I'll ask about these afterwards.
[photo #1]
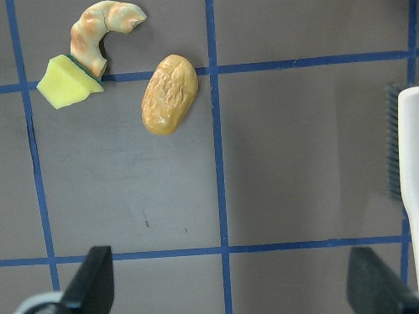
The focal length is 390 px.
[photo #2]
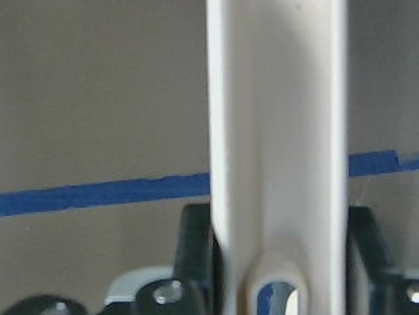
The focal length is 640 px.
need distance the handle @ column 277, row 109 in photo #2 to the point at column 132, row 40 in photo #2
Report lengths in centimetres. Approx. 8.2 centimeters
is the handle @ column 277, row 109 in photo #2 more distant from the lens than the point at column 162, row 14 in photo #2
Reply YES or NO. NO
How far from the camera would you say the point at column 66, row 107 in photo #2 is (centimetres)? Approx. 22.0 centimeters
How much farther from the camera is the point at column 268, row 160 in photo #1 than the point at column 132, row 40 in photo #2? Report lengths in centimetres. 28.3 centimeters
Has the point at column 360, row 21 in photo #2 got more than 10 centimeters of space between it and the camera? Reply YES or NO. YES
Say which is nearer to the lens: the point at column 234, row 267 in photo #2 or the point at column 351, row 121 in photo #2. The point at column 234, row 267 in photo #2
